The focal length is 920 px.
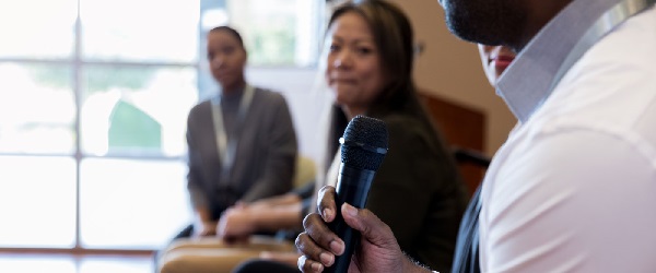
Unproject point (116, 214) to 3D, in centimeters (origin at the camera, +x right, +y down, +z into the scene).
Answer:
(-154, 57, 670)

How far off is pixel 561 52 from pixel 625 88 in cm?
21

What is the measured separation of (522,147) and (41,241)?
6.19 meters

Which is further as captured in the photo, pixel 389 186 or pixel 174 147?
pixel 174 147

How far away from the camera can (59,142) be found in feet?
21.6

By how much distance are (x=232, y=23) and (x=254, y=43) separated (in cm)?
23

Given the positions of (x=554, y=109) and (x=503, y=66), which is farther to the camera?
(x=503, y=66)

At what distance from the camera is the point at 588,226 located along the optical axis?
2.65ft

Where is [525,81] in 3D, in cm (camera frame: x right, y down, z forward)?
(24, -7, 112)

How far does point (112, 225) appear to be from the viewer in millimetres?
6711

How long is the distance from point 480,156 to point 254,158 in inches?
39.9

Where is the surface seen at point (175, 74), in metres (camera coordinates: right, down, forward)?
(-1.09, -0.44, 6.59)

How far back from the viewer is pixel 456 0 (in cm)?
111

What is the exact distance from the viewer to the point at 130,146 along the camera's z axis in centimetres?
664

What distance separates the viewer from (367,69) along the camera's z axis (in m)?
2.57

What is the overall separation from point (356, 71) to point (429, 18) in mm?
3179

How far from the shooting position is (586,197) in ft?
2.65

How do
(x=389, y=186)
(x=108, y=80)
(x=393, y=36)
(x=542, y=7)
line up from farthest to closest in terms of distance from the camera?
(x=108, y=80) → (x=393, y=36) → (x=389, y=186) → (x=542, y=7)

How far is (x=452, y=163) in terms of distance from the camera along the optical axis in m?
2.30

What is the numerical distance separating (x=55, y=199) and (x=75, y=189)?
0.64ft

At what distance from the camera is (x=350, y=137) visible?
98 centimetres

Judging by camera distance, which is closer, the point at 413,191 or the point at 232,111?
the point at 413,191

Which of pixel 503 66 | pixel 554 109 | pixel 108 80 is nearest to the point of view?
pixel 554 109
